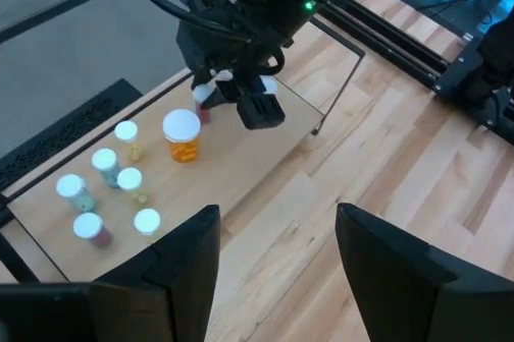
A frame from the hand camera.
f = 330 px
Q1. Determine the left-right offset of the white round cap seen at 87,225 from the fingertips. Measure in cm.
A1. 17.5 centimetres left.

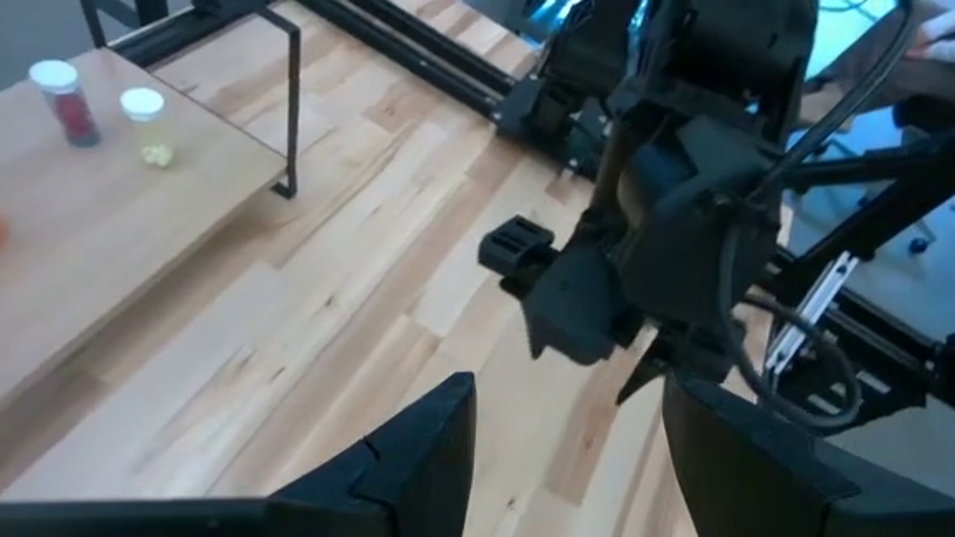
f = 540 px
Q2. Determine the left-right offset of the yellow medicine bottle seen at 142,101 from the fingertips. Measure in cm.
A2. 29.0 centimetres left.

